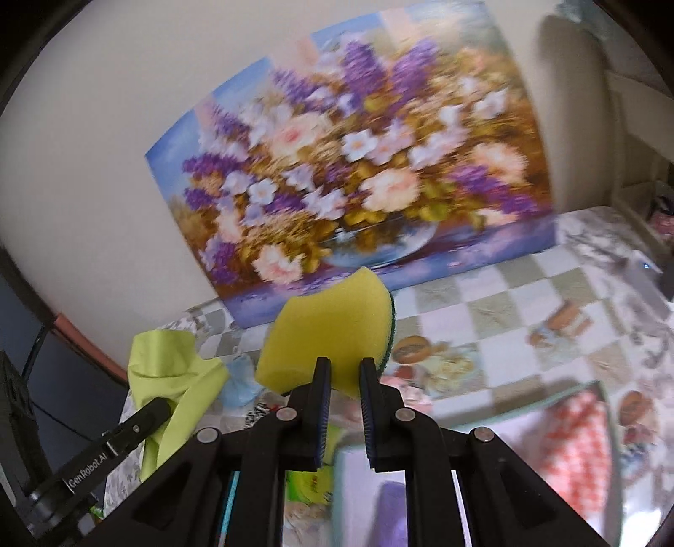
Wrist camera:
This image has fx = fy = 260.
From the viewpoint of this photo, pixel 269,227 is 14.4 inches away.
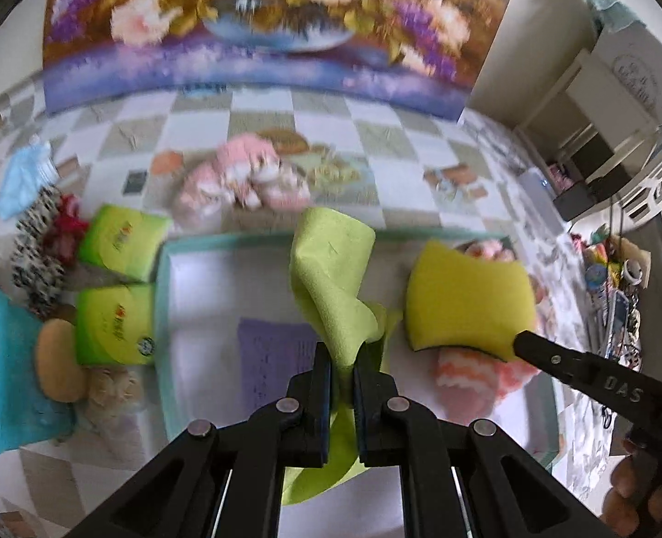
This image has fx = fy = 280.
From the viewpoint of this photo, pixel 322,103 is 11.3 inches away.
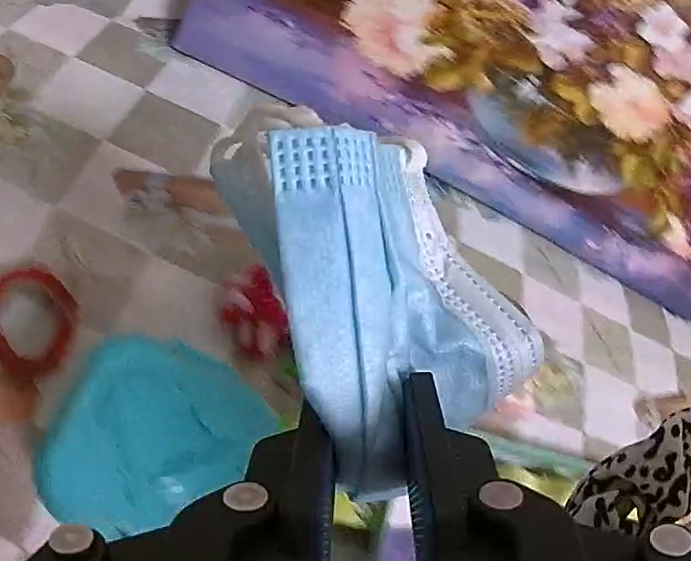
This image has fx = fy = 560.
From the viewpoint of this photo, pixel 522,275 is 17.8 inches away.
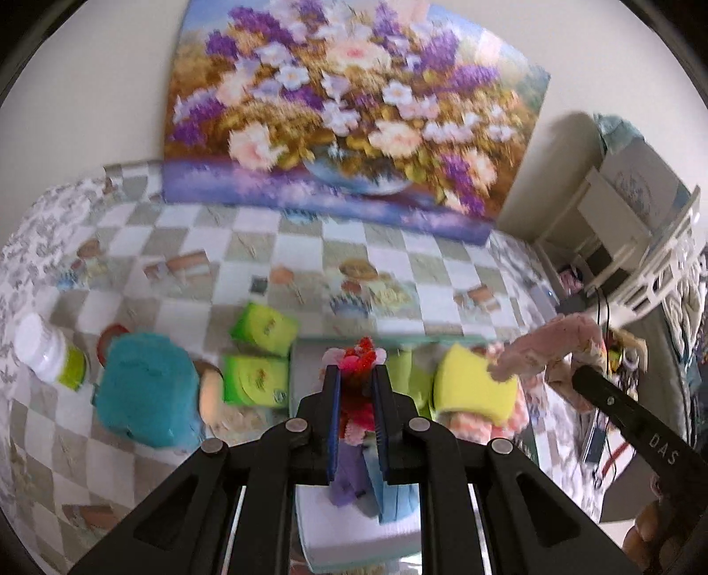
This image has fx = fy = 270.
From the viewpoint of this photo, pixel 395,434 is 3.0 inches away.
